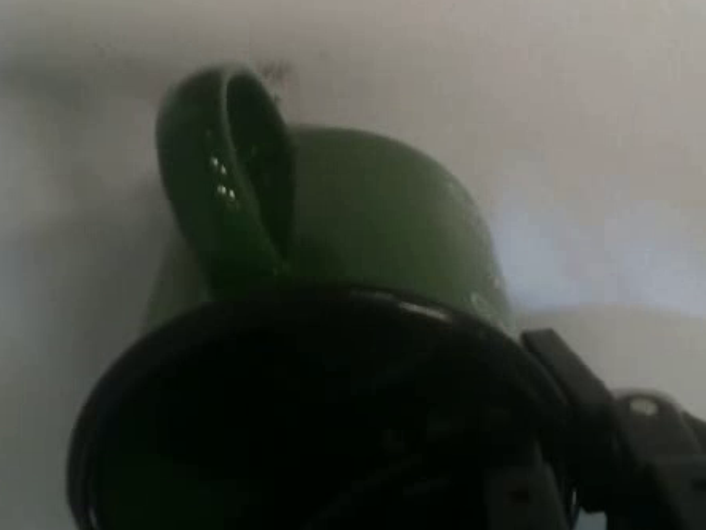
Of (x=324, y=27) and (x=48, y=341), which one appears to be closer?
(x=324, y=27)

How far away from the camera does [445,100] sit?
0.229 metres

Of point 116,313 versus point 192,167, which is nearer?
point 192,167

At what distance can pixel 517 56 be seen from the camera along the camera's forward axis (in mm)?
225

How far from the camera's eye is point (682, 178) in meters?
0.235

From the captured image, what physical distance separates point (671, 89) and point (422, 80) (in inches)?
2.33

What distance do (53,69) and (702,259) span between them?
0.165 metres

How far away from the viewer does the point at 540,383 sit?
0.147 meters

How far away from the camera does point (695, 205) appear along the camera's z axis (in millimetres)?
237

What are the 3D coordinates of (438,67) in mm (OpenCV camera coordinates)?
(20, -47, 226)

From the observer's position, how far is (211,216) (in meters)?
0.137

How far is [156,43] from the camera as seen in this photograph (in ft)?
0.739

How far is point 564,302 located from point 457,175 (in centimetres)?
4.4

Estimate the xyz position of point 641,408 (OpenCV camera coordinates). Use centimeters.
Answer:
(4.3, 2.1, 14.4)

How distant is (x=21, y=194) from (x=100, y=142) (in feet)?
0.080

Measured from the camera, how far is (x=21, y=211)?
23.9 centimetres

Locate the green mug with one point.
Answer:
(367, 240)

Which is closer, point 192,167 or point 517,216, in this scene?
point 192,167
